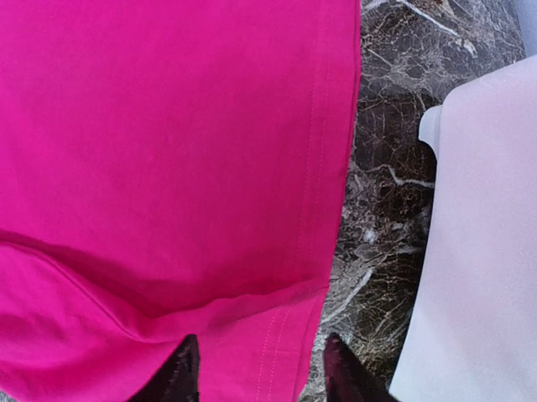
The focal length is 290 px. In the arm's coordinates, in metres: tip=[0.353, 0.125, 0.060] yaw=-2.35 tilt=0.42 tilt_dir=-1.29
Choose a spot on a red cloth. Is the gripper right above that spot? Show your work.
Red cloth: pixel (176, 133)
Spot straight below the gripper: (245, 305)
Offset right in the picture ≈ -0.030 m
Offset up in the picture ≈ 0.080 m
Picture right, in the arm's axes = (cos(yaw), sin(yaw)) = (cos(-2.35), sin(-2.35)) = (-0.703, -0.711)
Picture up, in the arm's axes = (-sin(yaw), cos(yaw)) = (0.711, -0.703)
Move = offset right * picture right + offset up * picture up = -0.030 * (-0.703, -0.711) + 0.080 * (0.711, -0.703) = (0.078, -0.035) m
Goal = tip + move = (0.353, 0.125) + (0.078, -0.035) = (0.431, 0.090) m
Distance to move = sqrt(0.078^2 + (-0.035)^2) = 0.085 m
Lined up (within 0.02 m)? 0.085 >= 0.02, so no
